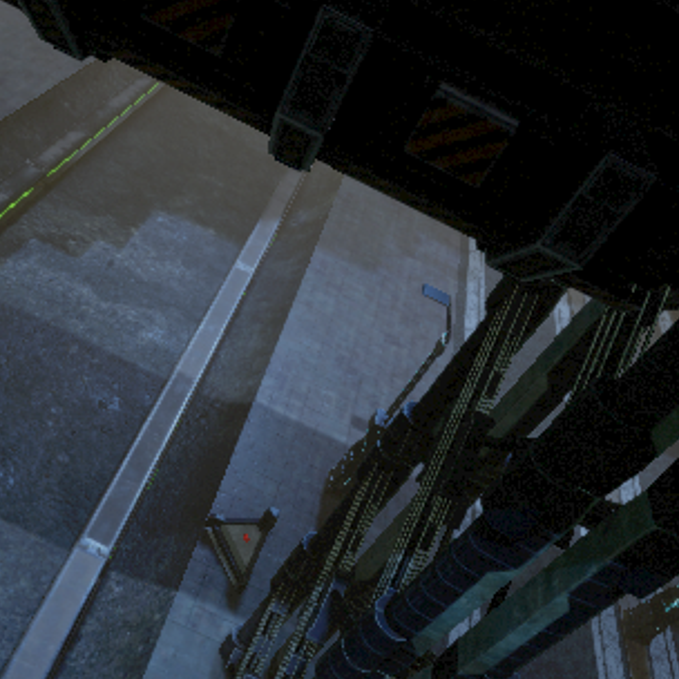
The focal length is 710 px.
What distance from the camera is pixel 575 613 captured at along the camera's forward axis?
5699 millimetres

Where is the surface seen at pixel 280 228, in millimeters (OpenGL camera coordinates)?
(-2100, 3844, -24397)

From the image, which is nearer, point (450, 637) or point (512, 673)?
point (512, 673)

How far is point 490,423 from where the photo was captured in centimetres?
660

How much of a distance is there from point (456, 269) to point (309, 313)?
7594mm

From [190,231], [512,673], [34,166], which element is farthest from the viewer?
[190,231]

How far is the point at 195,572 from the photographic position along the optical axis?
43.4 ft

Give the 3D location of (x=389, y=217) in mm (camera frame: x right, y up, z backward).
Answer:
(1762, 4482, -26073)

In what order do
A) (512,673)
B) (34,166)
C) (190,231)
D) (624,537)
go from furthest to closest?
(190,231) > (34,166) > (512,673) > (624,537)

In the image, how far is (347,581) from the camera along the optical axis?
331 inches

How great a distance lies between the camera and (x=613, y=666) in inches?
635

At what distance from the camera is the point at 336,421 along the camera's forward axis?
17.6 meters

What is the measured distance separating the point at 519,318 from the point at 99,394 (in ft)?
39.2

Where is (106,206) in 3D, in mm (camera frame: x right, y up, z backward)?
(-7157, 4072, -21186)

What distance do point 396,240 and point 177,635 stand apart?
16135 millimetres

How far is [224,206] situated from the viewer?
23952 mm

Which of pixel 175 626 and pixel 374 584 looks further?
pixel 175 626

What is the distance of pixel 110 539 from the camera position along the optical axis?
43.6ft

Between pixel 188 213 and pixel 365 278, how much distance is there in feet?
20.0

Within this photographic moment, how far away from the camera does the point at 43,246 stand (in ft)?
61.8

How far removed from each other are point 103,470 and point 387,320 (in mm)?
9691

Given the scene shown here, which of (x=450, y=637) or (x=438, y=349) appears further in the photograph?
(x=450, y=637)

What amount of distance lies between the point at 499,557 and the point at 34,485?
37.4ft
